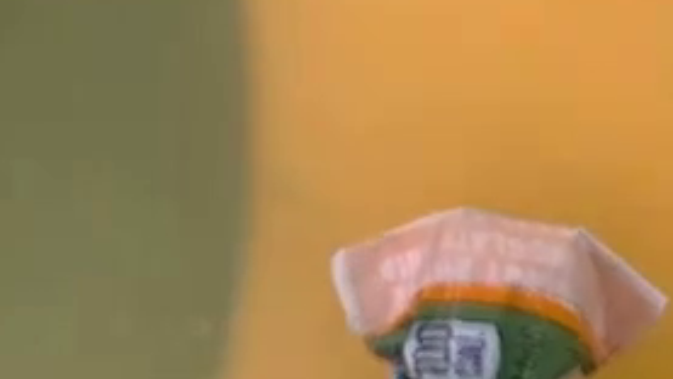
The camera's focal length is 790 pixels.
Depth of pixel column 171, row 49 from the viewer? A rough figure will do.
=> Approx. 14cm
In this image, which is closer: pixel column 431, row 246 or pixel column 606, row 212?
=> Pixel column 431, row 246
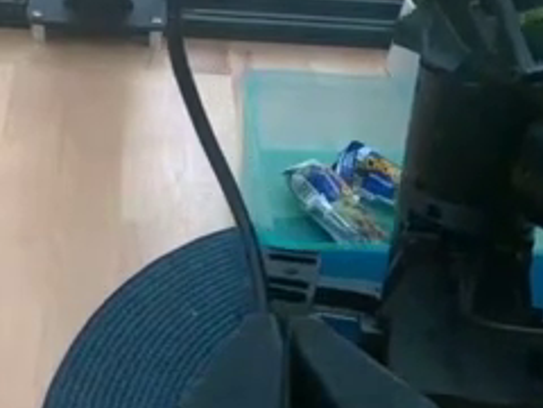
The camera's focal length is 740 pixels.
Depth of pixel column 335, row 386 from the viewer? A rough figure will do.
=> Approx. 8cm
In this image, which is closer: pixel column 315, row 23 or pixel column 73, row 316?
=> Pixel column 73, row 316
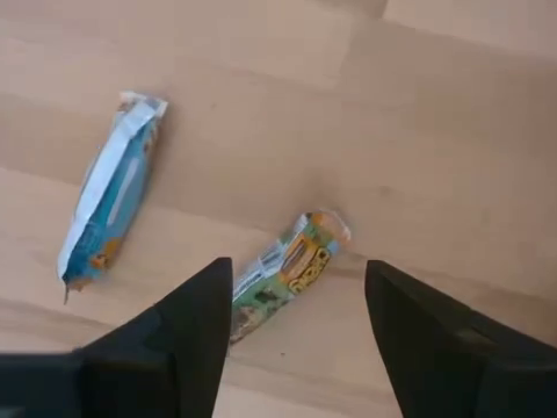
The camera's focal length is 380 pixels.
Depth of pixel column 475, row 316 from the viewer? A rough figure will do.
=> Approx. 7cm
